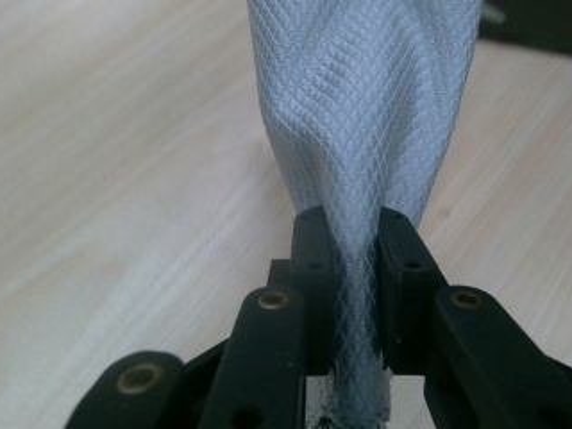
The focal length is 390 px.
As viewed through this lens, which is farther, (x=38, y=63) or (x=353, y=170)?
(x=38, y=63)

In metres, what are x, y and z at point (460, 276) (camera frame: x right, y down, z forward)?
(0.081, 0.029, 0.175)

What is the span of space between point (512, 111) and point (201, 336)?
0.631ft

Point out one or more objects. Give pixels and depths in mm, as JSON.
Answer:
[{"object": "cloth", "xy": [361, 115], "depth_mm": 90}]

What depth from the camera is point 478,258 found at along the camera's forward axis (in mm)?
178

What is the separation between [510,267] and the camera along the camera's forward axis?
0.178 meters

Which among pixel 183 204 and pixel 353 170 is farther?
pixel 183 204

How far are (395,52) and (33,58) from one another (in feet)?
0.576

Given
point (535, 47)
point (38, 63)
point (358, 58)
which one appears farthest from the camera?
point (535, 47)

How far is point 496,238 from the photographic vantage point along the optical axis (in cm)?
18.1

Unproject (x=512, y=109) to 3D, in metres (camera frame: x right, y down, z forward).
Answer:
(0.122, -0.056, 0.200)

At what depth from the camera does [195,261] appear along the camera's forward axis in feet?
0.554

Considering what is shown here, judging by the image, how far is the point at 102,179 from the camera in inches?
6.88

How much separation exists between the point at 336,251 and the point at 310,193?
1.9 cm

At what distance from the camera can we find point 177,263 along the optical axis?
0.168 meters

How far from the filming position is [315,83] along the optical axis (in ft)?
0.299

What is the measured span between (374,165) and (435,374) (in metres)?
0.048

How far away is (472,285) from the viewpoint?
17.4 cm
